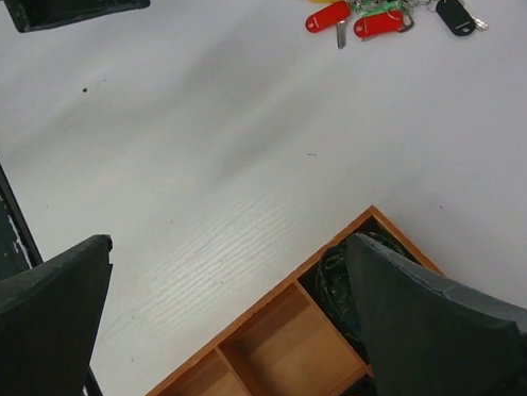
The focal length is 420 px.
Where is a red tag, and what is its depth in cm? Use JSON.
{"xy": [338, 12], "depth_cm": 44.1}
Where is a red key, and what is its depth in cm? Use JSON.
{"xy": [386, 22], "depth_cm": 42.0}
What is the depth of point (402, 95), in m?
0.400
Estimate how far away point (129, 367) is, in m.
0.403
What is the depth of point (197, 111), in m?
0.465
